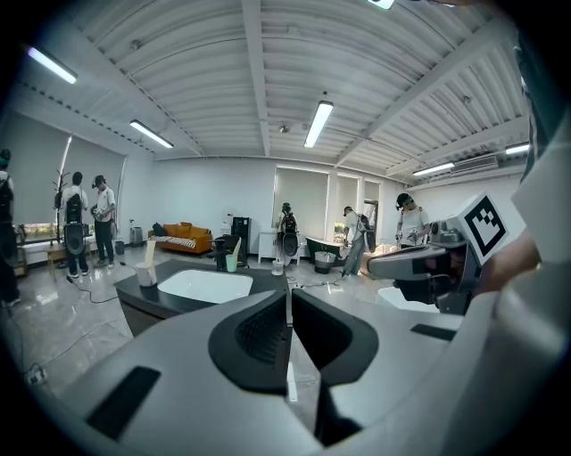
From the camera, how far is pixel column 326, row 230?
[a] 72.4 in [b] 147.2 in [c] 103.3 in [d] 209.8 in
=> [b]
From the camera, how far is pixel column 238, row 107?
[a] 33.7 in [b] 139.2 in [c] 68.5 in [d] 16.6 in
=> [c]
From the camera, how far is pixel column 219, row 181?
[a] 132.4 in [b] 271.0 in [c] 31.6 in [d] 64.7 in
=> [a]
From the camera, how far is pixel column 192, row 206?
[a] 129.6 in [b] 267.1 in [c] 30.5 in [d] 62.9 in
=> [a]
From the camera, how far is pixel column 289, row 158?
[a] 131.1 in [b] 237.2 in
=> [a]
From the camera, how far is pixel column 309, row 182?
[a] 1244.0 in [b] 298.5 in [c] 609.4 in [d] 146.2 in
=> [d]
